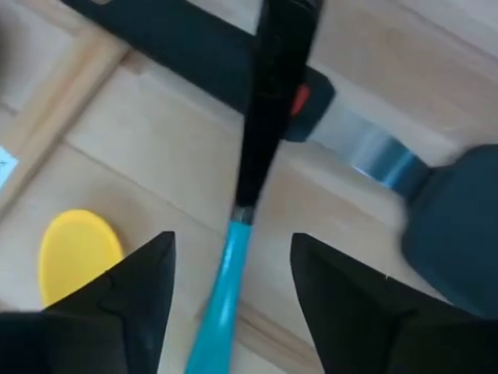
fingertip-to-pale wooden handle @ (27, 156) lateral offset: left by 10cm
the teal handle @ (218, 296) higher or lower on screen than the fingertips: lower
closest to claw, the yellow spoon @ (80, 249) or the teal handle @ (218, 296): the teal handle
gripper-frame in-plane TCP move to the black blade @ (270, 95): right by 1cm / up by 5cm
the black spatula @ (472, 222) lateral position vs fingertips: right by 10cm
